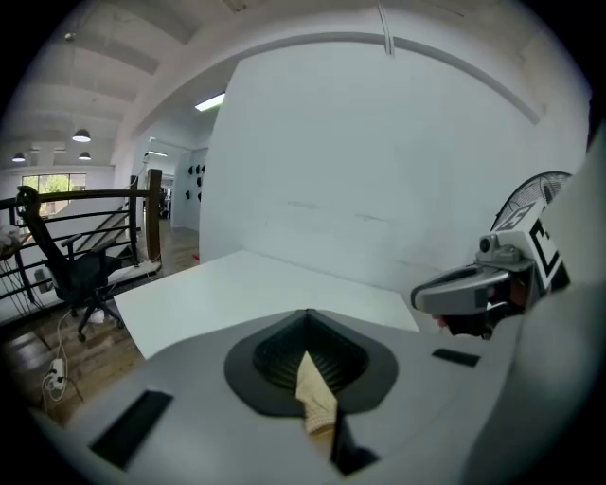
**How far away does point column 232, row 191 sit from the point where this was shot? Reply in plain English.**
The depth is 73.9 centimetres.

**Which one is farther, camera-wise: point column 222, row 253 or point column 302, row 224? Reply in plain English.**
My answer is point column 222, row 253.

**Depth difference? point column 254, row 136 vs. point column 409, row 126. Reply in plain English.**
My estimate is 21.8 centimetres.

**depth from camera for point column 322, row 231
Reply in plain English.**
Approximately 62.4 centimetres.

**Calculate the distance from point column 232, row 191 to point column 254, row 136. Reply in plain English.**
It comes to 32.9 centimetres.

